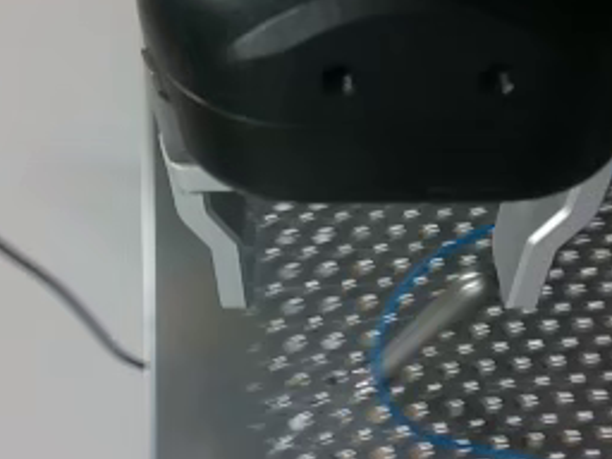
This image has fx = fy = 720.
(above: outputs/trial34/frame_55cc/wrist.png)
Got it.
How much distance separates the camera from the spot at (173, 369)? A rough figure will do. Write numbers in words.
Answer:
Thirty-six centimetres.
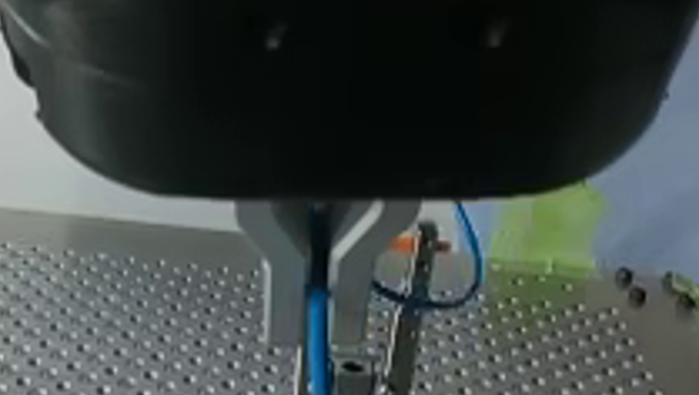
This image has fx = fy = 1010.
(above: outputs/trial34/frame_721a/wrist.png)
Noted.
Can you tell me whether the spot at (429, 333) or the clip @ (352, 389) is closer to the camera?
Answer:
The clip @ (352, 389).
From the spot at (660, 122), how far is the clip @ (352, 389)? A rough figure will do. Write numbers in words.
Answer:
Seventy-four centimetres.
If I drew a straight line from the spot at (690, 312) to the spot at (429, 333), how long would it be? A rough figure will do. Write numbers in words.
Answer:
Eighteen centimetres.
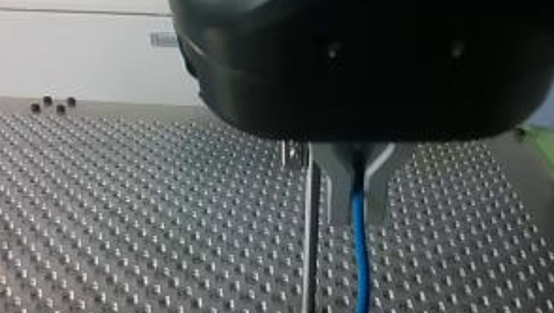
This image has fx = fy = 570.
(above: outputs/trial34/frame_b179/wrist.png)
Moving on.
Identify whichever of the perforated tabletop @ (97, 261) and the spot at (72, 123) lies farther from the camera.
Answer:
The spot at (72, 123).
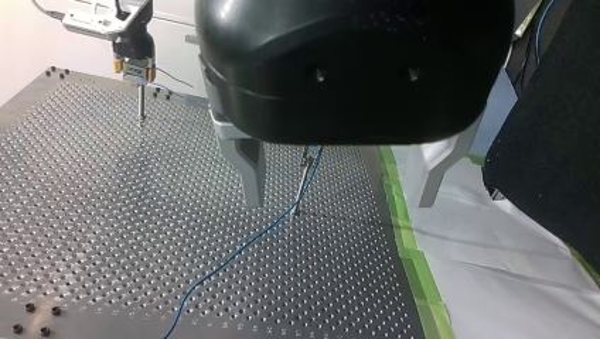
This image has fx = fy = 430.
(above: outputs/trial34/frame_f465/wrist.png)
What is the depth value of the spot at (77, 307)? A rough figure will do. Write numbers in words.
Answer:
Fifty-four centimetres.
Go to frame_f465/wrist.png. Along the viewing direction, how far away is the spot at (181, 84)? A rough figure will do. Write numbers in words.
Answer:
One hundred fifty-three centimetres.
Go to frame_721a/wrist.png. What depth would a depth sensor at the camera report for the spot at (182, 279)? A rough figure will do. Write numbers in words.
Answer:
Sixty-two centimetres.
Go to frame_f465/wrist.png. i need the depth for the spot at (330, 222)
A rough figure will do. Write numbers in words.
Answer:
Eighty centimetres.
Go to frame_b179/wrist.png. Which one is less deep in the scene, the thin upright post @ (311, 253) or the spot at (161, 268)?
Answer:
The thin upright post @ (311, 253).
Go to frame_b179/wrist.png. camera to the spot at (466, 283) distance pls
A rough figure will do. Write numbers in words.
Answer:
Thirty-seven centimetres.
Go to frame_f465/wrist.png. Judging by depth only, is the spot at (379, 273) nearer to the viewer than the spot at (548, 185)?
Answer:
Yes.
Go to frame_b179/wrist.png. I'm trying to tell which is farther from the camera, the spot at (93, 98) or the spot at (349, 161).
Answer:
The spot at (93, 98).
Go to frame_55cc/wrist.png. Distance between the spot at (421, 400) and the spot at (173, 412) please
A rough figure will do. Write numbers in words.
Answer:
Thirteen centimetres.
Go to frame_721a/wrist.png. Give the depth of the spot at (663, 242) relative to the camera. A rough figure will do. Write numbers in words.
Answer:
Eighty-three centimetres.
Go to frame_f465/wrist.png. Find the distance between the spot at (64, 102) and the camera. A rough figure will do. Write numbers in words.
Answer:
Ninety-two centimetres.
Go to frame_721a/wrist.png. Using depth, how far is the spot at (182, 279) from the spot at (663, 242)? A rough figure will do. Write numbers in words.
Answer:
Forty-one centimetres.
